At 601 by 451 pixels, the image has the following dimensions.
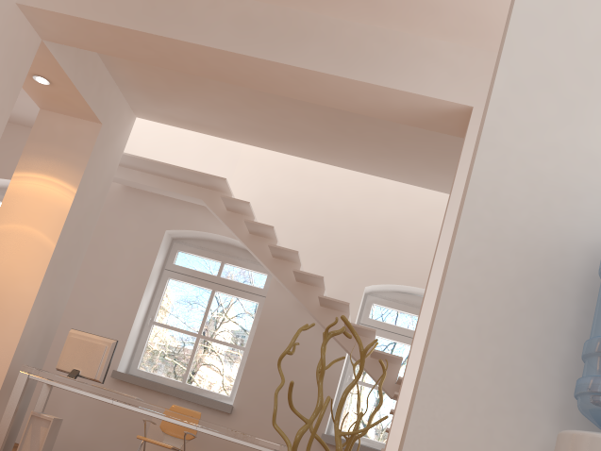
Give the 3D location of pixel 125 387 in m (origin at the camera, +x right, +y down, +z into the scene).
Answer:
(-1.85, 1.71, 8.79)

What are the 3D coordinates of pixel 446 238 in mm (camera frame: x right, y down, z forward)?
(862, 75, 4964)

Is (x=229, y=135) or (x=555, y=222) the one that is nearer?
(x=555, y=222)

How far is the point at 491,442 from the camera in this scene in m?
2.26

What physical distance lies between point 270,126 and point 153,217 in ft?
7.79

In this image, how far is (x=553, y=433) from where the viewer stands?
7.42ft

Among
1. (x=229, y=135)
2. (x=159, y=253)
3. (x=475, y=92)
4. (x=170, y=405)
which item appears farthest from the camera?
(x=159, y=253)

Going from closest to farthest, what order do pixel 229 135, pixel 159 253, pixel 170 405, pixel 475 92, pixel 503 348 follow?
pixel 503 348
pixel 475 92
pixel 229 135
pixel 170 405
pixel 159 253

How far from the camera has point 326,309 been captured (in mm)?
8221

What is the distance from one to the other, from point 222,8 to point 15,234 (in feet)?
10.1

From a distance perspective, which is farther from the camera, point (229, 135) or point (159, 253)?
point (159, 253)

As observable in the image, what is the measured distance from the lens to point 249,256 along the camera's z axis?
9.49m

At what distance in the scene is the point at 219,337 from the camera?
1101 centimetres

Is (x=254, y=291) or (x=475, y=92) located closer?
(x=475, y=92)

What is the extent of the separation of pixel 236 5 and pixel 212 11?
0.16 meters

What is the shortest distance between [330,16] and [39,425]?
13.7ft

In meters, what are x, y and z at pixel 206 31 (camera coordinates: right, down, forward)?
(-0.62, -1.28, 5.49)

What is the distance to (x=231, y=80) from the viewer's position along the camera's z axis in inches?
231

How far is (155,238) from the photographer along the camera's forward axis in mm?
9265

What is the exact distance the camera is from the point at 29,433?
6.98 m

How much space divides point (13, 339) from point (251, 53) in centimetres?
339

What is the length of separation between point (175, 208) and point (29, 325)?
2.60 metres

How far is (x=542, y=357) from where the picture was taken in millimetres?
2320
